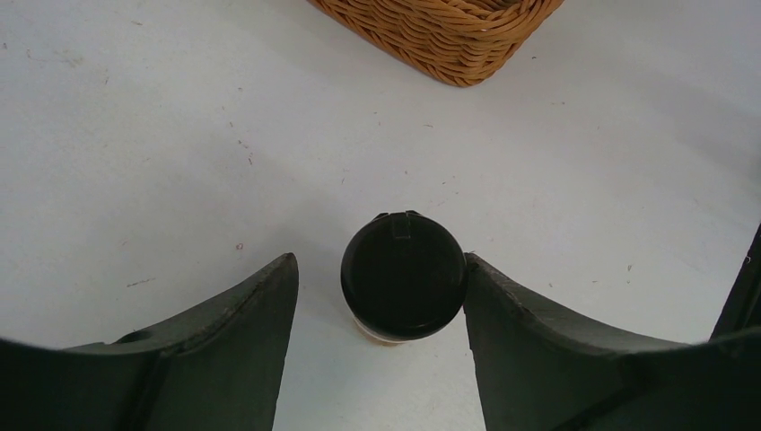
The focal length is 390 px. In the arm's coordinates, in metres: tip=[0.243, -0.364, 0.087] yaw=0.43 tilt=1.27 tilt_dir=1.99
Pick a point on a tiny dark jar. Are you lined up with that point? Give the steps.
Tiny dark jar: at (403, 264)
Going straight down, the gripper lands at: (378, 262)
Offset right in the image: about 0.007 m
Offset up in the image: about -0.008 m
Image right, in the arm's axes = (cos(yaw), sin(yaw)) = (cos(0.43), sin(0.43)) = (0.909, 0.417)
Image up, in the arm's axes = (-sin(yaw), cos(yaw)) = (-0.417, 0.909)
Move = offset right * image right + offset up * image up = 0.007 * (0.909, 0.417) + (-0.008) * (-0.417, 0.909) = (0.010, -0.004) m
Goal = tip + move = (0.243, -0.364) + (0.010, -0.004) = (0.253, -0.368) m
Distance to move = sqrt(0.010^2 + (-0.004)^2) = 0.011 m
Lined up (within 0.02 m)? 0.011 < 0.02, so yes
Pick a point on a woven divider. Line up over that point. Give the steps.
Woven divider: at (455, 38)
Going straight down, the gripper lands at: (378, 262)
Offset right in the image: about 0.047 m
Offset up in the image: about 0.147 m
Image right, in the arm's axes = (cos(yaw), sin(yaw)) = (cos(0.43), sin(0.43)) = (0.909, 0.417)
Image up, in the arm's axes = (-sin(yaw), cos(yaw)) = (-0.417, 0.909)
Move = offset right * image right + offset up * image up = 0.047 * (0.909, 0.417) + 0.147 * (-0.417, 0.909) = (-0.019, 0.153) m
Goal = tip + move = (0.243, -0.364) + (-0.019, 0.153) = (0.224, -0.211) m
Distance to move = sqrt((-0.019)^2 + 0.153^2) = 0.154 m
Lined up already (within 0.02 m)? 0.154 >= 0.02, so no
